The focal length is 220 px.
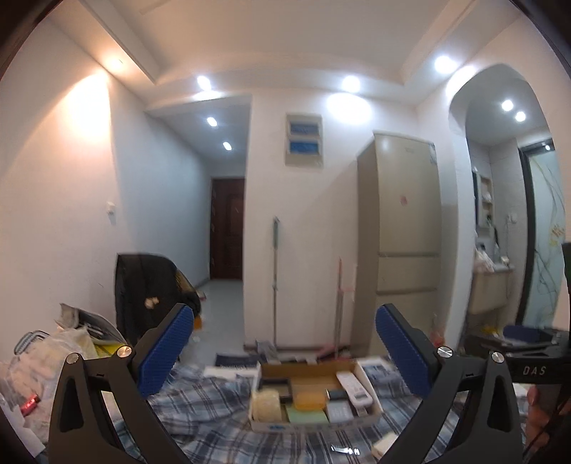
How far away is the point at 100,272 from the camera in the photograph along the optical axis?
4.532 feet

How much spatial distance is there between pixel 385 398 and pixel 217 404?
13.98 inches

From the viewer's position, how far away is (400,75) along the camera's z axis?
1.392m

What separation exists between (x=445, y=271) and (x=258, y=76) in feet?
7.674

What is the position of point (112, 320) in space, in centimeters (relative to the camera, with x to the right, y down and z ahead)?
(-160.1, 73.6, 146.9)

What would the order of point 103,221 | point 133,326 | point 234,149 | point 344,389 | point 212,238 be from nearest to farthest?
point 344,389
point 133,326
point 103,221
point 234,149
point 212,238

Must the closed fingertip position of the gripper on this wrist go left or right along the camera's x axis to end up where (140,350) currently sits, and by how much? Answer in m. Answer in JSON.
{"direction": "left", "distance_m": 0.064}

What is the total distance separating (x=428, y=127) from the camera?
5.169 feet

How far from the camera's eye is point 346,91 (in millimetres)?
1711

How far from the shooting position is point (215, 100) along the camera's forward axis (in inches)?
71.01

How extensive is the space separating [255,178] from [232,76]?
1.021 metres

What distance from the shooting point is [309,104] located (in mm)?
1726

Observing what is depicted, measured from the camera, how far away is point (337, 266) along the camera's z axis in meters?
1.764

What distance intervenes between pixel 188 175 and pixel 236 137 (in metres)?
1.019

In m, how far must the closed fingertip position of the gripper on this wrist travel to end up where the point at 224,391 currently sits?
0.380

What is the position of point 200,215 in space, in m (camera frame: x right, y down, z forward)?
(-1.598, -0.489, 3.895)

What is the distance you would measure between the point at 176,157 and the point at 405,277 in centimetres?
315.3

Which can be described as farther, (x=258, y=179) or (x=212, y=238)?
(x=212, y=238)

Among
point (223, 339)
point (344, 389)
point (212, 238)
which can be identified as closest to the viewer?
point (344, 389)

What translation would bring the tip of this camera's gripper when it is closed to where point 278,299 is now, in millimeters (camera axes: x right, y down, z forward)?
(-57, 449, 1642)

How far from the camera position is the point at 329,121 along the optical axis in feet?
5.681

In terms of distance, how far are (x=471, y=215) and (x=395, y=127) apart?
42.93 inches

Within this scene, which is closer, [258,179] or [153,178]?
[258,179]

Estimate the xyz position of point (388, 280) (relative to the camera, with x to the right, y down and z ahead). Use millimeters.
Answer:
(664, 254, 1284)

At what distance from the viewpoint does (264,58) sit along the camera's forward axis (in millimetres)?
1381

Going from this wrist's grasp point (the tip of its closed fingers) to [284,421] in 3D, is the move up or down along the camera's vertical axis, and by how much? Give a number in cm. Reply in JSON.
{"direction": "down", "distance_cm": 30.1}
